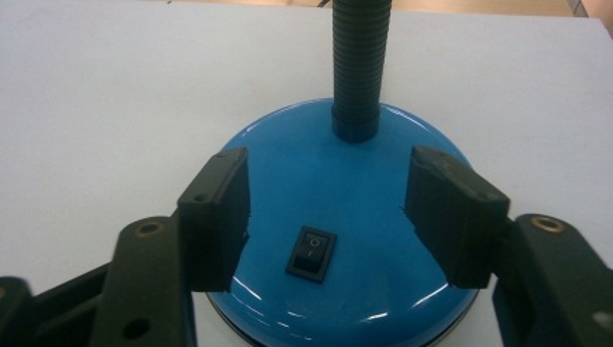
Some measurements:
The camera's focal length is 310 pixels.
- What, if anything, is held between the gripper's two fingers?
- The gripper isn't holding anything; its fingers are open.
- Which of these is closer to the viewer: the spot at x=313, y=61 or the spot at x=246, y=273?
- The spot at x=246, y=273
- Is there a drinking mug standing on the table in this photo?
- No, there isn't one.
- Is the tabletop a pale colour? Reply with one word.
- Yes
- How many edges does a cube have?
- Twelve edges
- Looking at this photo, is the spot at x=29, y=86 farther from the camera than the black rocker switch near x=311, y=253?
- Yes
